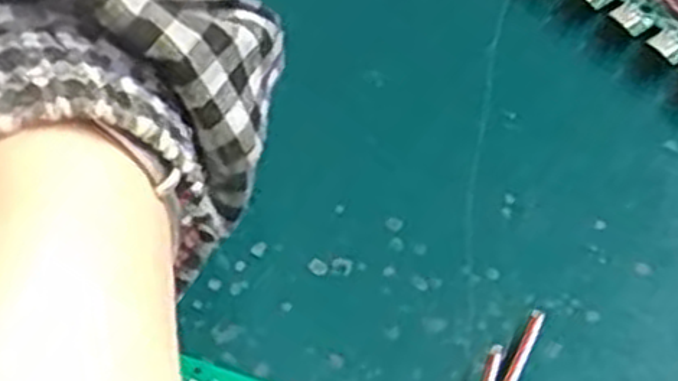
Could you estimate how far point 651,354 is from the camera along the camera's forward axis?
24.7 cm

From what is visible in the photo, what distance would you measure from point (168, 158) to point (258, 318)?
2.36 inches

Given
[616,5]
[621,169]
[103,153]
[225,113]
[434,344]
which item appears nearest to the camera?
[103,153]

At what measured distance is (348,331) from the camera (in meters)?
0.255

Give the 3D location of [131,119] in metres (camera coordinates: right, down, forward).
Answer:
(-0.040, -0.014, 0.203)

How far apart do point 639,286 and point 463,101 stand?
7.8 cm

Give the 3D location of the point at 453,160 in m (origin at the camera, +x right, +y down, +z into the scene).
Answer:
(0.033, -0.008, 0.290)

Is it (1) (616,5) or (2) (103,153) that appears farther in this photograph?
(1) (616,5)

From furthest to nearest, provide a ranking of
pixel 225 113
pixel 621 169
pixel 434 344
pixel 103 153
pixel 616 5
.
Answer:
1. pixel 616 5
2. pixel 621 169
3. pixel 434 344
4. pixel 225 113
5. pixel 103 153

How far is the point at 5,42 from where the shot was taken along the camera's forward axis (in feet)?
0.674

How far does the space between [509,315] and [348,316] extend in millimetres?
40

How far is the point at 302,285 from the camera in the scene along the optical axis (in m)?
0.264

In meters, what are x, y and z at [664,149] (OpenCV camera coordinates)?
(0.094, -0.012, 0.289)

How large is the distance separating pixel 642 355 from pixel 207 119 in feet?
0.388

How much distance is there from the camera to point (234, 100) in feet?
0.754

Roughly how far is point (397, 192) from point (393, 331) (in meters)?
0.044

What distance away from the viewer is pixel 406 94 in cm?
30.8

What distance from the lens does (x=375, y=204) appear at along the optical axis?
0.914 feet

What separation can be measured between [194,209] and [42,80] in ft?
0.150

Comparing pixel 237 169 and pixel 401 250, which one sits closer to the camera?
pixel 237 169

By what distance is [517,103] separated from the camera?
11.97 inches

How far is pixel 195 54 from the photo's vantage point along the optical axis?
0.219 meters

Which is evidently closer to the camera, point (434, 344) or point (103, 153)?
point (103, 153)
